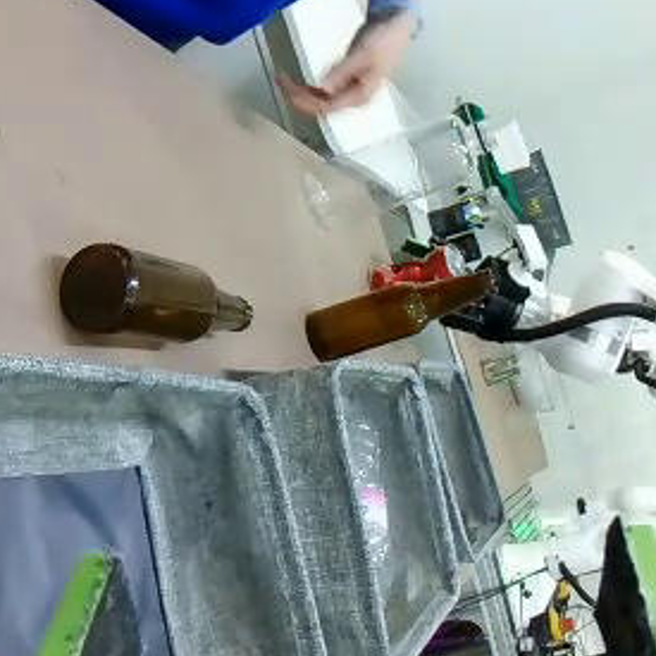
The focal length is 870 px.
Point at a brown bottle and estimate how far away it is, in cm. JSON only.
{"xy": [113, 289], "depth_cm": 49.0}
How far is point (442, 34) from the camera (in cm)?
298.8
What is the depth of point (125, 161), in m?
0.635
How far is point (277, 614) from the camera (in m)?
0.498
